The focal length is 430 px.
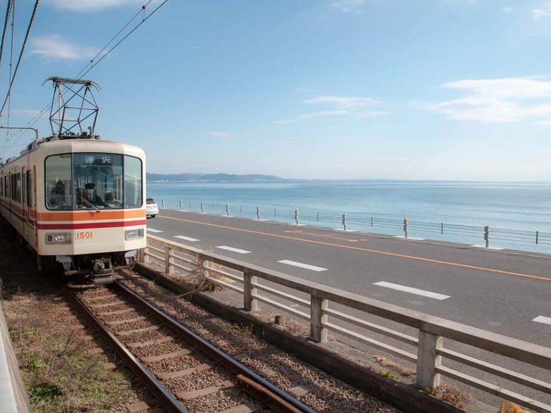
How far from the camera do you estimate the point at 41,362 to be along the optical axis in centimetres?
580

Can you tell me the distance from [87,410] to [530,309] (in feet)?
27.4

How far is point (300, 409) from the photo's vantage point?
181 inches

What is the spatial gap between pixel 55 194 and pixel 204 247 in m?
8.78

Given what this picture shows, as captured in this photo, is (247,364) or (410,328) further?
(410,328)

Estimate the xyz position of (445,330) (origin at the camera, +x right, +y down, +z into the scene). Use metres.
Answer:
(1.79, 1.31, 4.52)

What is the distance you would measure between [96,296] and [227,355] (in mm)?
4993

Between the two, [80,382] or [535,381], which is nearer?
[535,381]

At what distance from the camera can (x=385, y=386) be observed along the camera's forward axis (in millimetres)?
4916

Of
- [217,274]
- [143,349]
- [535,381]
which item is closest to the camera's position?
[535,381]

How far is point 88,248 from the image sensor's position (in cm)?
935

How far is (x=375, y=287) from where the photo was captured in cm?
1064

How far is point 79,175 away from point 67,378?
17.1 ft

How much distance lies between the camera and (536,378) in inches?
225

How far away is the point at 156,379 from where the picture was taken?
17.7 ft

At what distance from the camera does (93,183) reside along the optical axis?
9.50 m

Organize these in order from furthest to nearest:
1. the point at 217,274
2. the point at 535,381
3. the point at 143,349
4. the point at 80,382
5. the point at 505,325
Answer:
1. the point at 217,274
2. the point at 505,325
3. the point at 143,349
4. the point at 80,382
5. the point at 535,381

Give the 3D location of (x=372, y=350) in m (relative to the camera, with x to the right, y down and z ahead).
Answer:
(1.49, 2.21, 6.56)

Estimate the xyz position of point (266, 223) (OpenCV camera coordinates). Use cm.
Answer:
(-60, 112, 2762)

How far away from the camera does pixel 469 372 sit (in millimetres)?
5874

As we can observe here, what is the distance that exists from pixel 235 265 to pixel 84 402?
11.8 feet

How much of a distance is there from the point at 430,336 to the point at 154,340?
14.4 feet

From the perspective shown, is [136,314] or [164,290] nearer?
[136,314]
